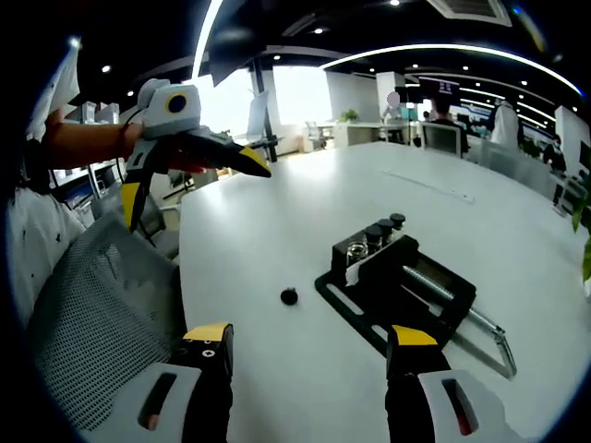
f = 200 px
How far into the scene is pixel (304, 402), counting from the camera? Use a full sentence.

Pixel (304, 402) sits 11.5 cm from the camera.

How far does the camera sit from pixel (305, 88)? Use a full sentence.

The camera is separated from pixel (305, 88) by 406.6 cm.

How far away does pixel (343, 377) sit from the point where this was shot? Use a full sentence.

Pixel (343, 377) has a depth from the camera of 13.1 cm.

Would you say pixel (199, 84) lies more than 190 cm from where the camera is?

Yes

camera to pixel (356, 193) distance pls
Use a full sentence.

The estimated depth of pixel (356, 193) from the camera is 42.9 cm.

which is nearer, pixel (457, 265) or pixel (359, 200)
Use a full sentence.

Weighing pixel (457, 265) against pixel (359, 200) for camera distance, the nearer is pixel (457, 265).

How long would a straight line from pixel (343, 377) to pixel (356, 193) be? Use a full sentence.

The distance of pixel (343, 377) from pixel (356, 193) is about 37.7 cm.

